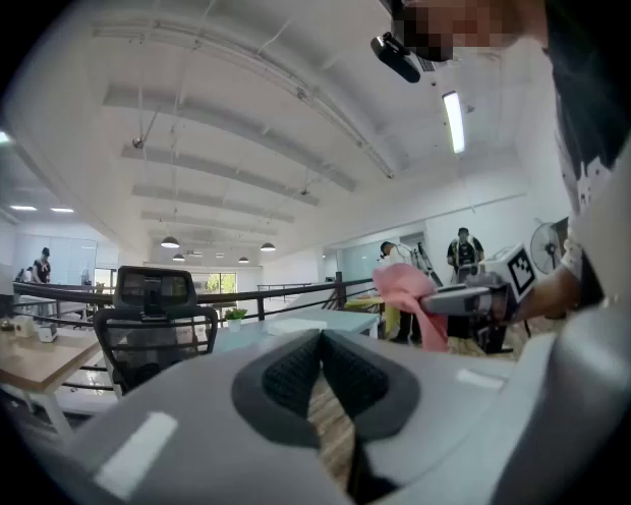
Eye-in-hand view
Query: Can you see whether the spot at column 354, row 179 or the spot at column 237, row 263 is farther from the camera?
Result: spot at column 237, row 263
Query: Which is closer to where the photo was taken from, the spot at column 337, row 134 or the spot at column 383, row 190?
Result: spot at column 337, row 134
Query: I need to know which is nearer the camera, the spot at column 401, row 237 or the spot at column 201, row 163.
Result: spot at column 201, row 163
